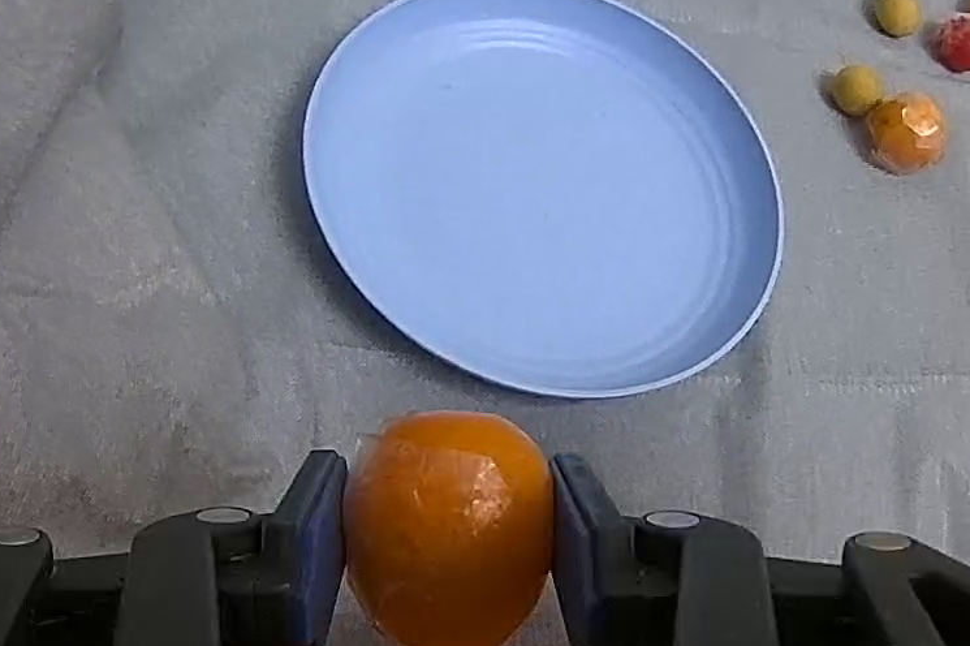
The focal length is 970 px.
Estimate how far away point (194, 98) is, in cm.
39.4
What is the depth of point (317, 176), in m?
0.36
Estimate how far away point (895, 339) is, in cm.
40.1
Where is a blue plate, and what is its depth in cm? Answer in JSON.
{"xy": [547, 179], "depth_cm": 40.5}
